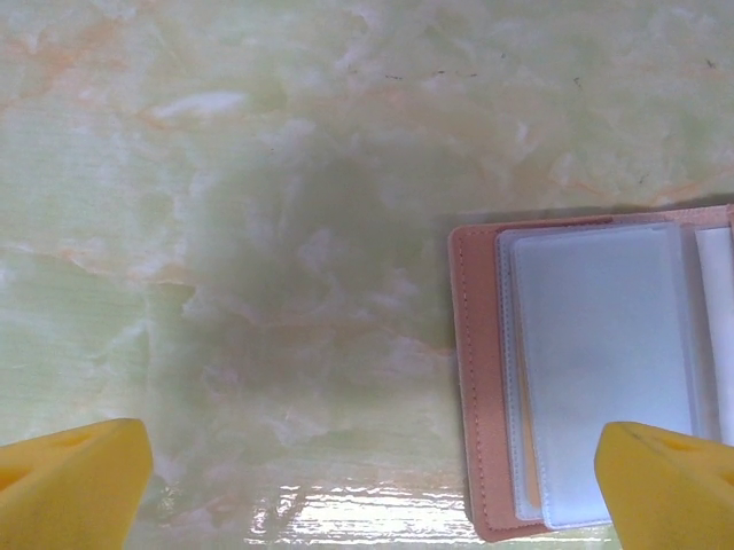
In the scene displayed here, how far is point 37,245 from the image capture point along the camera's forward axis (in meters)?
0.144

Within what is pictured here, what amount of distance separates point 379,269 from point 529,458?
8.2cm

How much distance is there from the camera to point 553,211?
0.525 ft

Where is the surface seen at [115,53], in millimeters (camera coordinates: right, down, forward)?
(-84, -74, 149)

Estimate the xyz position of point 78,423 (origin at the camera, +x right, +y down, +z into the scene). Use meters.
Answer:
(-0.093, 0.048, 0.143)

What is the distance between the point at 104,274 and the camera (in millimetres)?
146

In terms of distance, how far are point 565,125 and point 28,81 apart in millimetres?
184

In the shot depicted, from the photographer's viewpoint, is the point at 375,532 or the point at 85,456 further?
the point at 375,532

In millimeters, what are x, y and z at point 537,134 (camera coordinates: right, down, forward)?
(61, -50, 161)

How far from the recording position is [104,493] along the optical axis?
7.9cm

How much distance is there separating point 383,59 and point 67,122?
108 millimetres

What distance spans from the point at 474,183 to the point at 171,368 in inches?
4.71

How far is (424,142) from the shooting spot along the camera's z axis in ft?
0.515

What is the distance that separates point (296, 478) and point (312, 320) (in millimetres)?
53

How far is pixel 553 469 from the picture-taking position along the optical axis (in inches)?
5.90

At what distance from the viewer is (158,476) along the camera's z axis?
14.5cm

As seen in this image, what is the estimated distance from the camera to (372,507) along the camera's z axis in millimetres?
150

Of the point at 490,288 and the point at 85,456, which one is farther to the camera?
the point at 490,288

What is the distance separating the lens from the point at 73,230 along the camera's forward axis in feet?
0.478

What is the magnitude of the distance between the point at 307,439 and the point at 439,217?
0.287 ft
